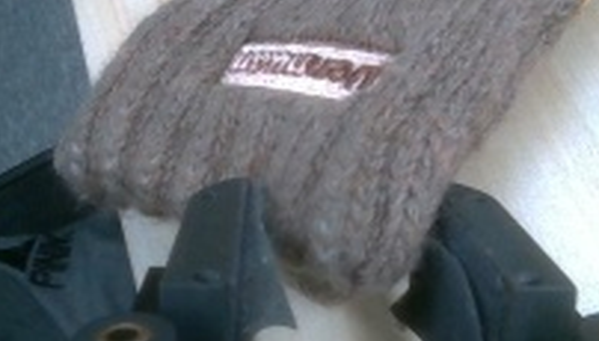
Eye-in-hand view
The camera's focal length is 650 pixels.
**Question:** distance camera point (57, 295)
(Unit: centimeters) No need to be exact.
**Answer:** approx. 26 centimeters

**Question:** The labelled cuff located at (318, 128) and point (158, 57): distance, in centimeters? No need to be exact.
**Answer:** approx. 6 centimeters

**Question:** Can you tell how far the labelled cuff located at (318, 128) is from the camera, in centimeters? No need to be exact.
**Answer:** approx. 11 centimeters

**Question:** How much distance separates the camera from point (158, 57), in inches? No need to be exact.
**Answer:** approx. 6 inches

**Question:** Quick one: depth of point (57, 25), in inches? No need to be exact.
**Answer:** approx. 39 inches

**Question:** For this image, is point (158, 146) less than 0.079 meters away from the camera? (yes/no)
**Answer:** no

